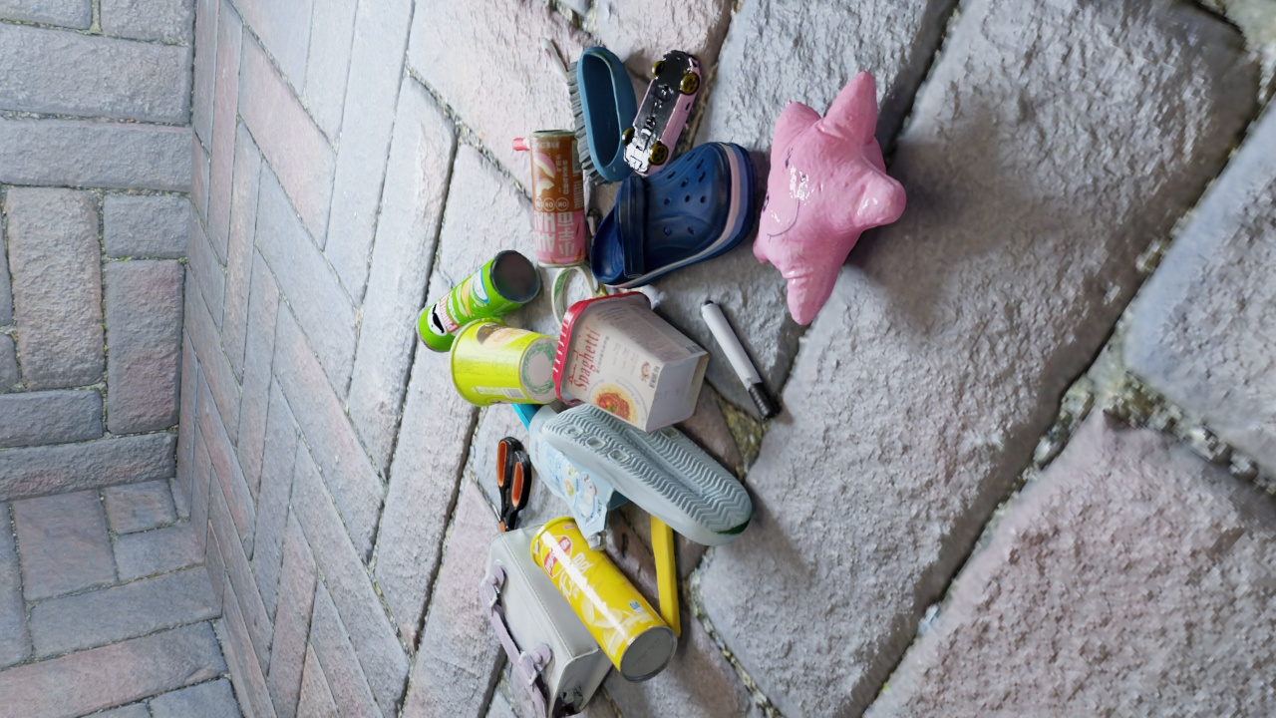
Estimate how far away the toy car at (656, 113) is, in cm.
88.8
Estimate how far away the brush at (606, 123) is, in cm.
94.2
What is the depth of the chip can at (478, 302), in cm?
120.2
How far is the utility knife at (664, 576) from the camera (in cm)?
96.5
